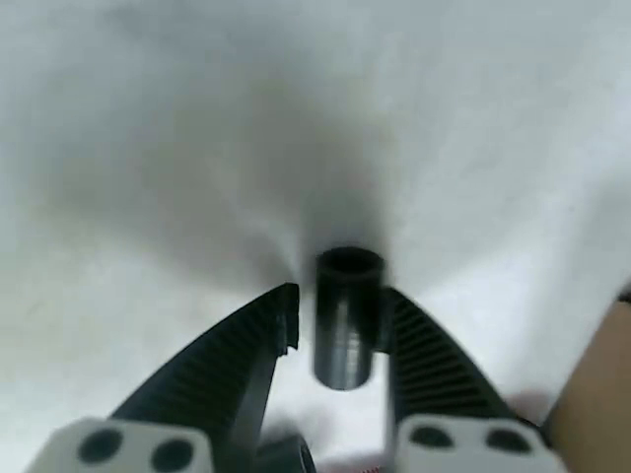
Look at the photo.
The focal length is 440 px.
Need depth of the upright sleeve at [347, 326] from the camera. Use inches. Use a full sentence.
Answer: From the lens, the upright sleeve at [347, 326] is about 4.5 in away.
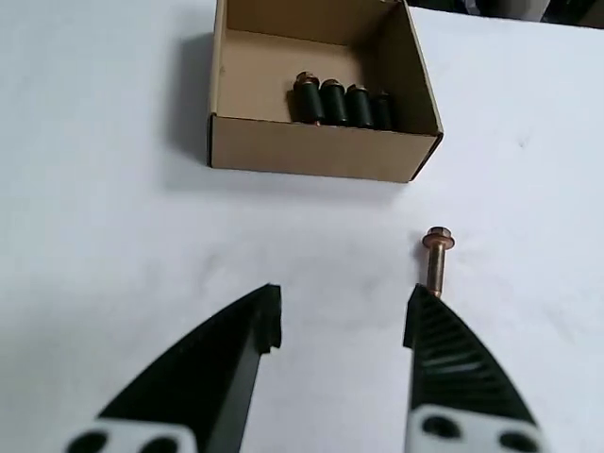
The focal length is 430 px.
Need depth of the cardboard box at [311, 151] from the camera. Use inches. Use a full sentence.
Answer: From the lens, the cardboard box at [311, 151] is about 11.3 in away.
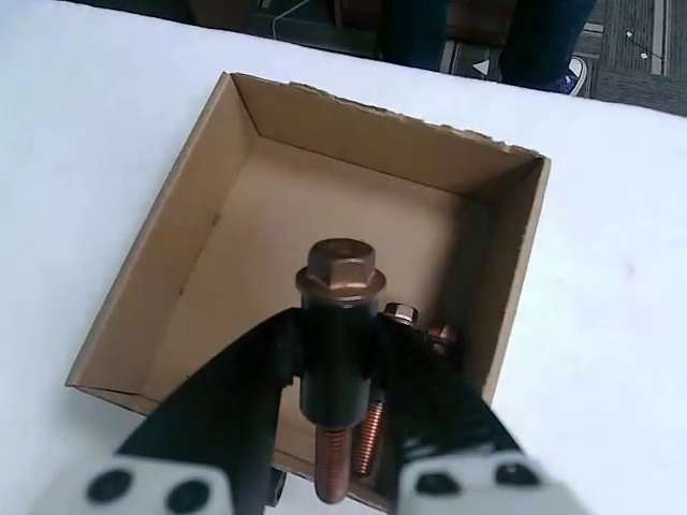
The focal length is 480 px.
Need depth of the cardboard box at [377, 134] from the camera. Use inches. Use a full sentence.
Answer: From the lens, the cardboard box at [377, 134] is about 9.3 in away.
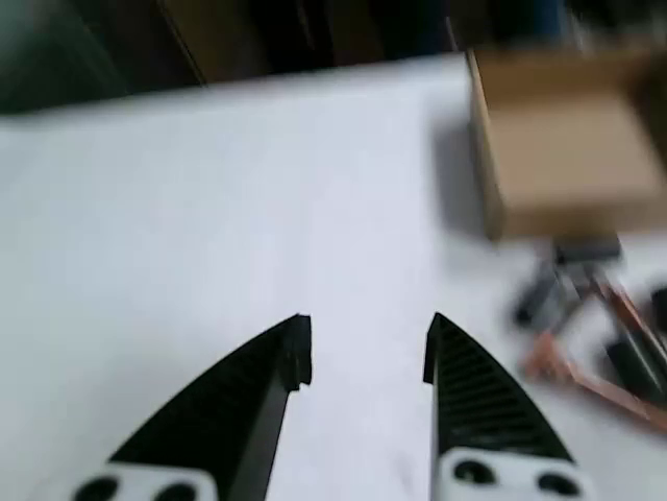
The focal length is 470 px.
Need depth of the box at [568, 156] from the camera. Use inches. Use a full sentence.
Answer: From the lens, the box at [568, 156] is about 13.0 in away.
